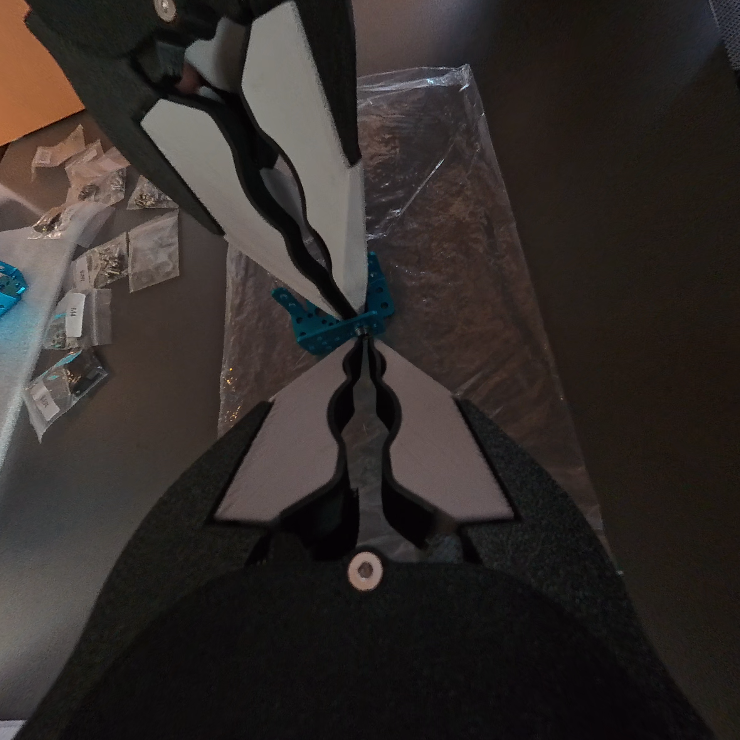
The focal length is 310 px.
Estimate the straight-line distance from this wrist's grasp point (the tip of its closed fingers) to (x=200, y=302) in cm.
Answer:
12.5

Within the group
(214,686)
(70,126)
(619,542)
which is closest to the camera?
(214,686)

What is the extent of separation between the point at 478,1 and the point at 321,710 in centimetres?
36.3

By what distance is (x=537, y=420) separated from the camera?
5.52 inches

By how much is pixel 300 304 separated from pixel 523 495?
13.2cm

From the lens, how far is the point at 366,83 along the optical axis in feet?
0.73

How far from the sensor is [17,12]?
0.768 feet

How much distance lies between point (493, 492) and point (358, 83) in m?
0.28

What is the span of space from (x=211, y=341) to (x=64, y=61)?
0.12 m

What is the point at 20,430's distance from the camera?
0.675 ft

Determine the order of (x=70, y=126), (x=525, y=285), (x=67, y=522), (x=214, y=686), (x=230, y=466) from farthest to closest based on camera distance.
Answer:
(x=70, y=126) > (x=67, y=522) > (x=525, y=285) > (x=230, y=466) > (x=214, y=686)

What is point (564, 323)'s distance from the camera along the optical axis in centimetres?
14.9

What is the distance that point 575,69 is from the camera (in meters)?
0.19

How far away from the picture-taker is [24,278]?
0.24 metres

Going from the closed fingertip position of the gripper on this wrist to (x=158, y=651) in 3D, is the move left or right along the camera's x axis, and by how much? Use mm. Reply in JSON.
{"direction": "left", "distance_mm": 29}

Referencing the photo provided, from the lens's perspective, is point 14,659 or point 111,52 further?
point 14,659

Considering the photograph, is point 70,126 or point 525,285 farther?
point 70,126

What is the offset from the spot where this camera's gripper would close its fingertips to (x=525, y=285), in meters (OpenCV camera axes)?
(0.079, -0.029, 0.006)

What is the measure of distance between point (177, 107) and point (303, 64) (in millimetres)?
44

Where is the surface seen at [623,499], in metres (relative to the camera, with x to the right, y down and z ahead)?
(0.103, 0.052, 0.126)

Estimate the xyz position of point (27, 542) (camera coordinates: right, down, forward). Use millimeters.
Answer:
(-199, 100, 181)

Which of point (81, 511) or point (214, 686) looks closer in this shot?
point (214, 686)

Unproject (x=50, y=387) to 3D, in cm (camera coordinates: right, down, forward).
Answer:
(-21.0, 1.1, 20.4)

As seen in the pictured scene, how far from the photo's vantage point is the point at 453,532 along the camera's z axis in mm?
62

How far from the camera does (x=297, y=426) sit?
0.09m

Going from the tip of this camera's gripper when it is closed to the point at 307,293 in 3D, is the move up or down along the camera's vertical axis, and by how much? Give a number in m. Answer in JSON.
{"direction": "up", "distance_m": 0.020}

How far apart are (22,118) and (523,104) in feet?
1.46
